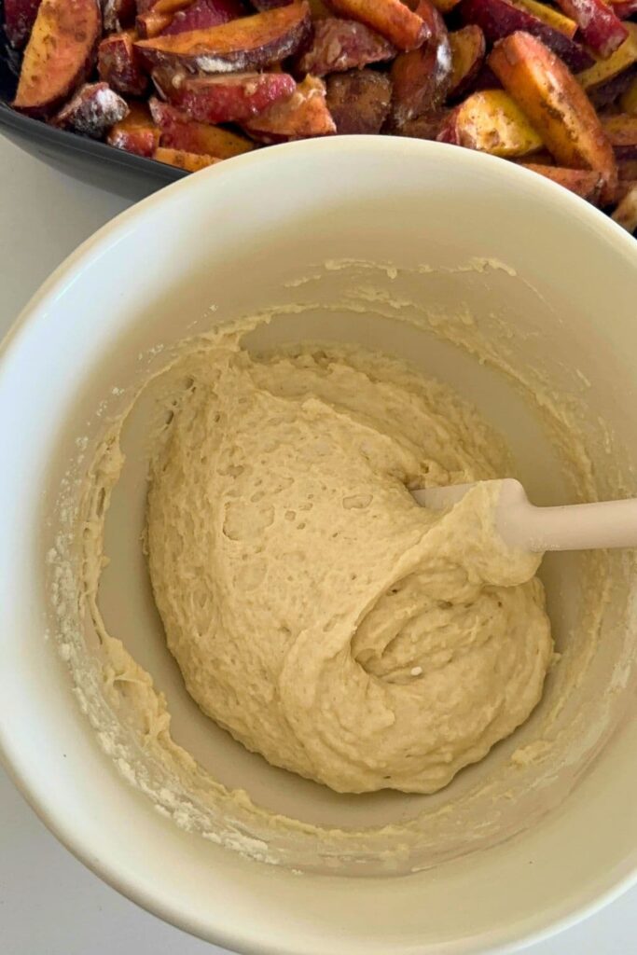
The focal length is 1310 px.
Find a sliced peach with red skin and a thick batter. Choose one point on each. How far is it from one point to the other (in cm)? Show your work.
Sliced peach with red skin: pixel (553, 105), depth ≈ 43.4 cm
Thick batter: pixel (342, 569), depth ≈ 40.4 cm
Gap across the image ≈ 16.7 cm
Depth gap = 43.4 − 40.4 = 3.0 cm
Distance = √(gap across the image² + depth gap²) = √(16.7² + 3.0²) = 17.0 cm
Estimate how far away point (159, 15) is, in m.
0.434
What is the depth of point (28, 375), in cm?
35.4
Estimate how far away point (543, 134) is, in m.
0.444
